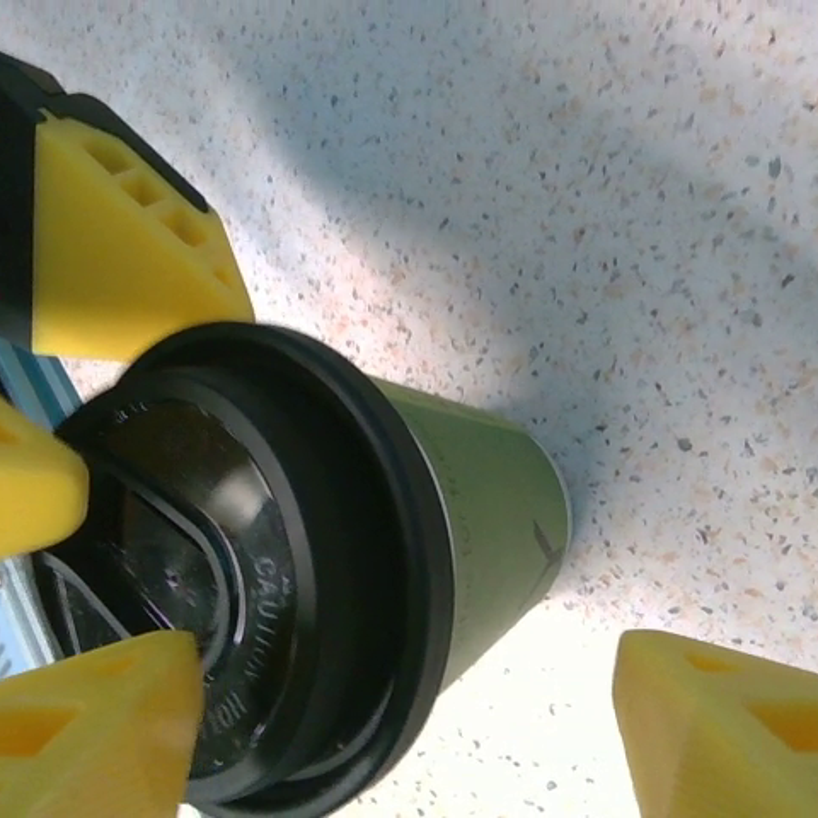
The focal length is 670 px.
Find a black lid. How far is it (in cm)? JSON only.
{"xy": [266, 520], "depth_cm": 9.6}
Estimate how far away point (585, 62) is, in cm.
19.7
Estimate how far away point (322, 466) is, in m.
0.099
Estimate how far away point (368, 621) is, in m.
0.098
